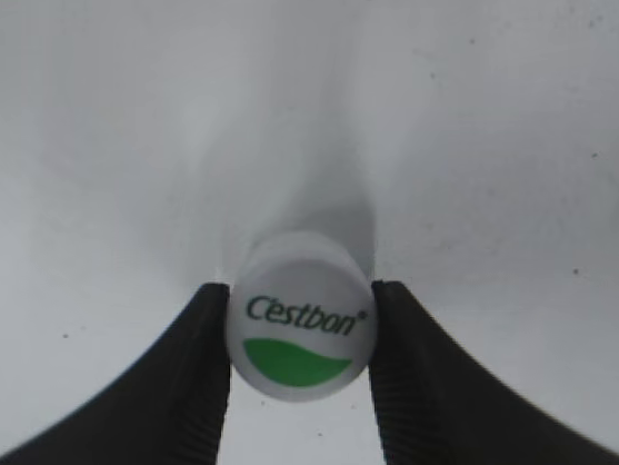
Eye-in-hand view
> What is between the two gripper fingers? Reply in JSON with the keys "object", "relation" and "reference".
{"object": "white round cap", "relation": "between", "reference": "two gripper fingers"}
> Give the 3D distance separating the spot at 489,256 and the white cap seen at 302,329.
0.045 m.
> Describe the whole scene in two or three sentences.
A round white cap with "C'estbon" printed in dark green above a green shape sits between two dark gripper fingers. Behind it is a plain pale grey-white surface with small dark specks and a soft shadow.
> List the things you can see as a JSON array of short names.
["white cap with green print", "left gripper finger", "right gripper finger", "speckled pale surface"]
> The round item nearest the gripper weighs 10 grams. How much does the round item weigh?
10 grams
